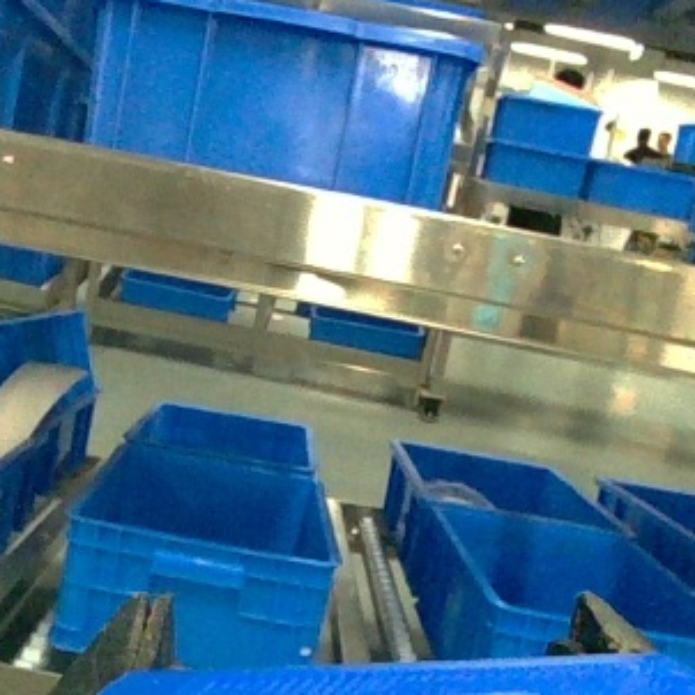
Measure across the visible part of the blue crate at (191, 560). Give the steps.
True size ≈ 30.7 cm
Opposite edges: (67, 540), (330, 583)
Apparent size = √((330 − 67)² + (583 − 540)²) = 266 px
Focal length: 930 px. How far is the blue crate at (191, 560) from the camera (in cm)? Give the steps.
Depth = focal length × true size ÷ apparent size = 930 × 30.7 ÷ 266 = 107.3 cm
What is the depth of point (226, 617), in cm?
109.2
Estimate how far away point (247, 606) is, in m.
1.085
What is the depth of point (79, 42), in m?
1.224
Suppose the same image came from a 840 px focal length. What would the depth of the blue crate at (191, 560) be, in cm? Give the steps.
Depth = focal length × true size ÷ apparent size = 840 × 30.7 ÷ 266 = 96.9 cm
